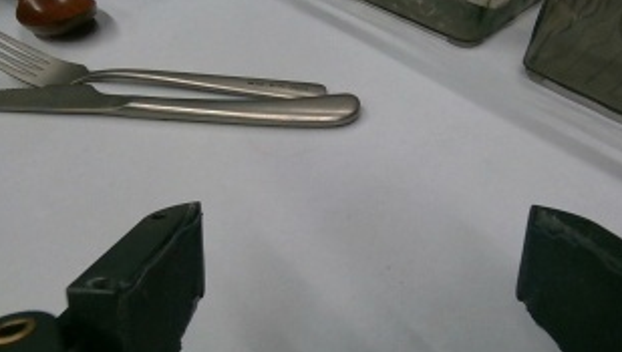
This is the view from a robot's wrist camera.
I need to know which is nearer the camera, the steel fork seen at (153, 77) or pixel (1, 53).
Should be the steel fork seen at (153, 77).

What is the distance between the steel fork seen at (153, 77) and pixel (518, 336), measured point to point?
About 0.197 m.

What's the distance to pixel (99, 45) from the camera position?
About 0.260 m.

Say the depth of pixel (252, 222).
Approximately 0.161 m.

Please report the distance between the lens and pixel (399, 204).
About 0.160 m from the camera.

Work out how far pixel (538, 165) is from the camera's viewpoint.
0.167 m from the camera.

